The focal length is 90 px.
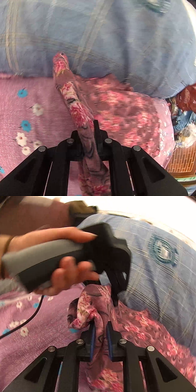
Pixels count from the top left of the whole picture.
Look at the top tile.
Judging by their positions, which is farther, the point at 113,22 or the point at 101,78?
the point at 101,78

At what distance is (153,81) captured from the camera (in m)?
0.35

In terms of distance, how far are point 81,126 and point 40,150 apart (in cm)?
4.4

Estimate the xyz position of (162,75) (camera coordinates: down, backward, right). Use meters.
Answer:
(-0.095, -0.318, 0.280)

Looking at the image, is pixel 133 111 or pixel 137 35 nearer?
pixel 137 35

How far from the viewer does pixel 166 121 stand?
0.50 metres

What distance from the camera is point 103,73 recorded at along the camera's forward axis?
0.874 ft

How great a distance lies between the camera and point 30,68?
0.17m

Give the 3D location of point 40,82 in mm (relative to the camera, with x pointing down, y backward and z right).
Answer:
(-42, -203, -148)

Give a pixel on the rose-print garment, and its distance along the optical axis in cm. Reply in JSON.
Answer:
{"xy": [117, 108], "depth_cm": 24.5}

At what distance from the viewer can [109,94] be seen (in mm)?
249

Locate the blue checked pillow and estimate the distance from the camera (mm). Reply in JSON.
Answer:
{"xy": [93, 37], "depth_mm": 161}

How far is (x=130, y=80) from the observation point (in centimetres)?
32.4

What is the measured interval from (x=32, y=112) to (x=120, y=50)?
25.5 cm

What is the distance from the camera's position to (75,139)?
0.262 ft

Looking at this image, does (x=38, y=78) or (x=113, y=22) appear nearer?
(x=113, y=22)

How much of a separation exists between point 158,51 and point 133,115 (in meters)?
0.21

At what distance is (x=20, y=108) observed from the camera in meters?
0.15

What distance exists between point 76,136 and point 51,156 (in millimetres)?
32

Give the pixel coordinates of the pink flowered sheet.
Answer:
[8, 108]
